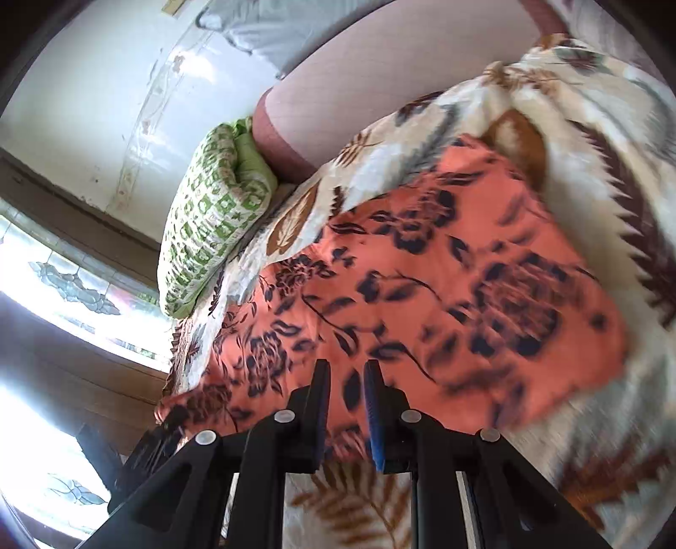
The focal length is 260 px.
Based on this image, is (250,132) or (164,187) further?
(164,187)

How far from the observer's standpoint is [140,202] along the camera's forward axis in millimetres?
916

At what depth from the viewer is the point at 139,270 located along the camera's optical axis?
948mm

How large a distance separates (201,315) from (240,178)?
1.222 feet

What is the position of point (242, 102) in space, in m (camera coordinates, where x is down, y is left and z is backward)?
(-0.617, 0.316, -0.605)

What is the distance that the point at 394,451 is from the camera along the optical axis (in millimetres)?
67

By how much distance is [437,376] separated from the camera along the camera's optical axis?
0.508 ft

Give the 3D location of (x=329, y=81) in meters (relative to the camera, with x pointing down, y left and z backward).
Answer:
(-0.426, 0.025, -0.381)

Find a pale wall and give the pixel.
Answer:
(93, 85)

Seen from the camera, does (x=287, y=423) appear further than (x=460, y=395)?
No

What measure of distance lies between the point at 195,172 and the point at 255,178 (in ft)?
0.619

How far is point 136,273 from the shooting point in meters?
0.930

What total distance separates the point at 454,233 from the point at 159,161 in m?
1.126

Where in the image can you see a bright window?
(72,279)

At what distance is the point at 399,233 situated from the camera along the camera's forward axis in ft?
0.732

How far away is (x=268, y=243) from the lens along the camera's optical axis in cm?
48.4

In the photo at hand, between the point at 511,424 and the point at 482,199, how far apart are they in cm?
16.4

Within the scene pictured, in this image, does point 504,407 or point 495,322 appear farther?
point 495,322

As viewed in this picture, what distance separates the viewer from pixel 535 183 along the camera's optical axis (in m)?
0.175
